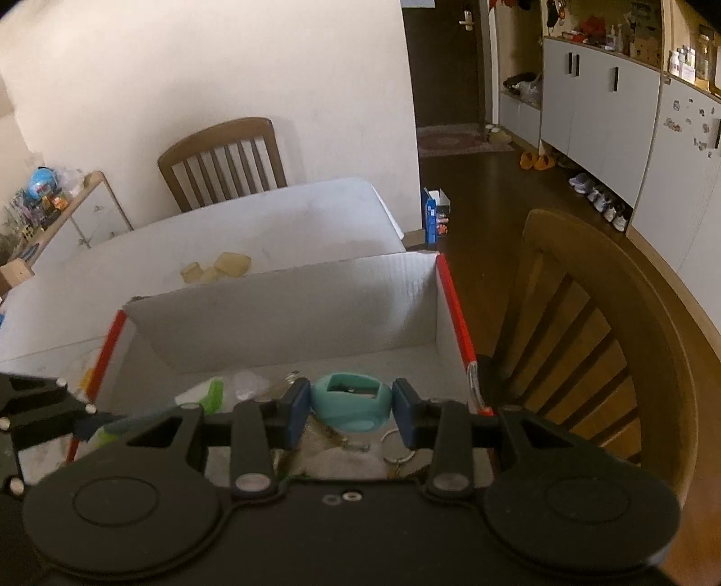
Input: Where in the image can you see any box?
Output: (289, 316)
Input: Locate a white table and estimate the distance from the camera (cm).
Output: (271, 221), 50.7 cm
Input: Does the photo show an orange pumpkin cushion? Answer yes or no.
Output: no
